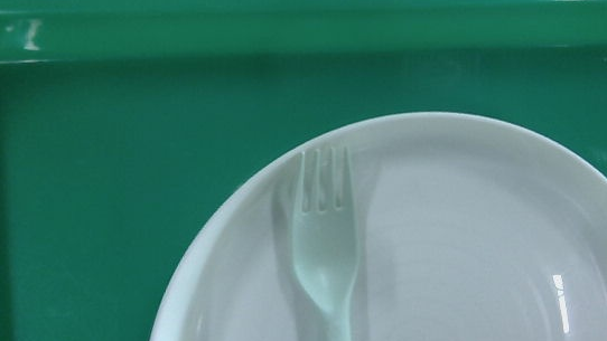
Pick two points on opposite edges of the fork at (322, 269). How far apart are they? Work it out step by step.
Real span ~ 2.2 cm
Endpoints: (293, 272), (357, 267)
Span in pixels = sqrt((357 - 293)**2 + (272 - 267)**2) = 64 px
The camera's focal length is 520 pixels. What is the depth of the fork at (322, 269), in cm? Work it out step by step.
Depth = focal length * real span / span in pixels = 520 * 2.2 / 64 = 17.9 cm
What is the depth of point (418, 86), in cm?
19.0
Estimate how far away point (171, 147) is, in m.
0.182
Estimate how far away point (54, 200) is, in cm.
17.9
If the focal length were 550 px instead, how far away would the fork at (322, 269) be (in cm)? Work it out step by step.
Depth = focal length * real span / span in pixels = 550 * 2.2 / 64 = 18.9 cm
